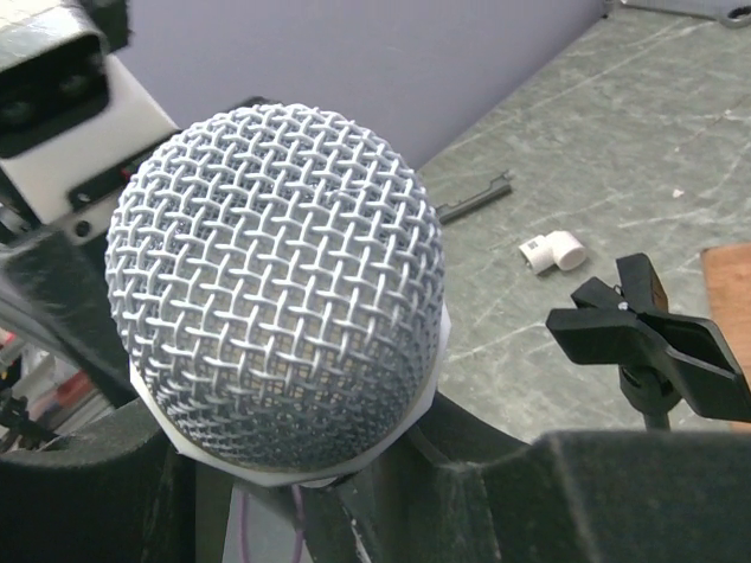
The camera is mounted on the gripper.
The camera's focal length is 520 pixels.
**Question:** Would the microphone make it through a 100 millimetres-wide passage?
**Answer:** yes

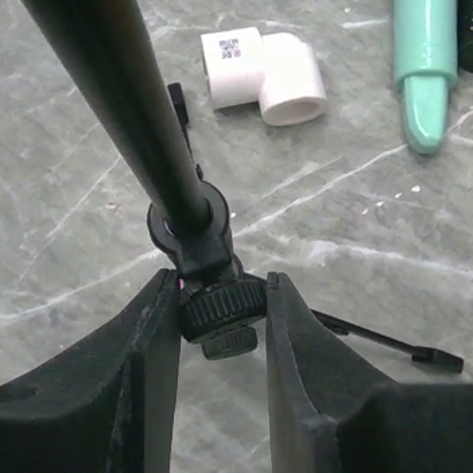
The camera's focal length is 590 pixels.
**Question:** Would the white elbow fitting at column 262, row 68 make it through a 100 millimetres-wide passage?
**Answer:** yes

